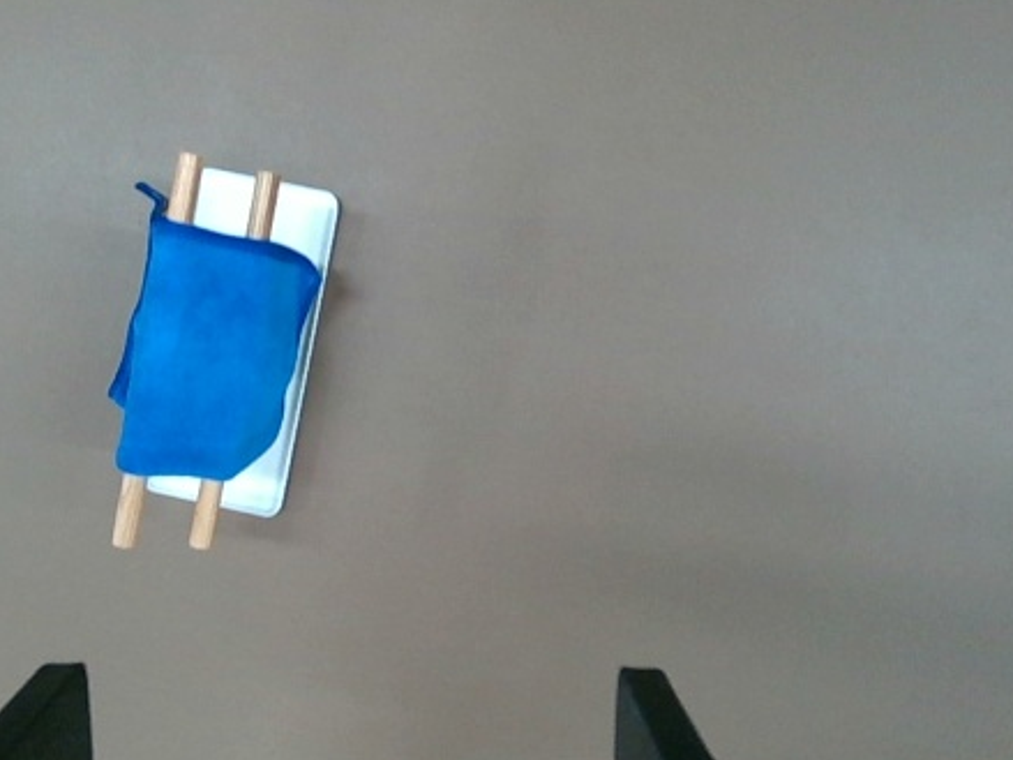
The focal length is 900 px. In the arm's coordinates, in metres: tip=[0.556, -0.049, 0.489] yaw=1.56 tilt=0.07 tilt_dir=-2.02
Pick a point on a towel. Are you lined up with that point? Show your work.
Towel: pixel (206, 354)
Spot straight below the gripper: (440, 430)
Offset right in the picture ≈ -0.136 m
Offset up in the picture ≈ 0.061 m
Picture right, in the arm's axes = (cos(yaw), sin(yaw)) = (cos(1.56), sin(1.56)) = (0.011, 1.000)
Picture up, in the arm's axes = (-sin(yaw), cos(yaw)) = (-1.000, 0.011)
Move = offset right * picture right + offset up * picture up = -0.136 * (0.011, 1.000) + 0.061 * (-1.000, 0.011) = (-0.062, -0.135) m
Target = tip + move = (0.556, -0.049) + (-0.062, -0.135) = (0.494, -0.184) m
Length of the move = sqrt((-0.062)^2 + (-0.135)^2) = 0.149 m
Lined up (within 0.02 m)? 0.149 >= 0.02, so no
